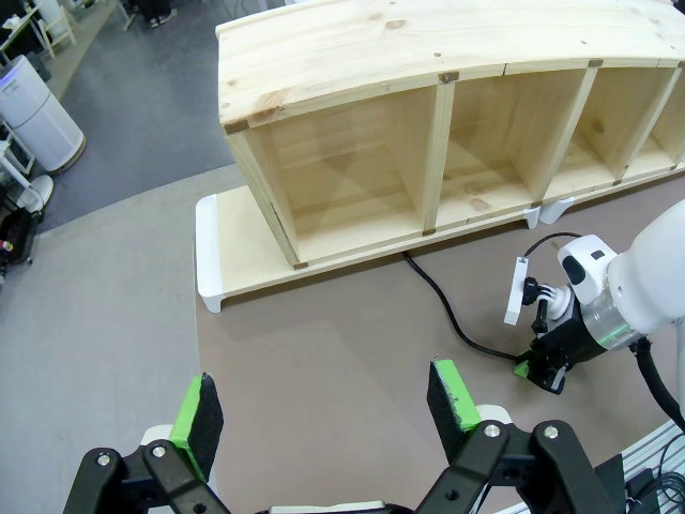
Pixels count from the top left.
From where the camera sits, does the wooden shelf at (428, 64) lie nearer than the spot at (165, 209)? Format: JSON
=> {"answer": true}
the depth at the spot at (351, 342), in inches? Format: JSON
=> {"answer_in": 21.7}
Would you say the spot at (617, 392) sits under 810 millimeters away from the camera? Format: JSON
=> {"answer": true}
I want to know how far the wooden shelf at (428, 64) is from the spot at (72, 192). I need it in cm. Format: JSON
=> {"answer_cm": 244.0}
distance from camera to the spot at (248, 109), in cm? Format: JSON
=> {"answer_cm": 30.5}
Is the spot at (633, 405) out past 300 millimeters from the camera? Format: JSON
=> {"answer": true}
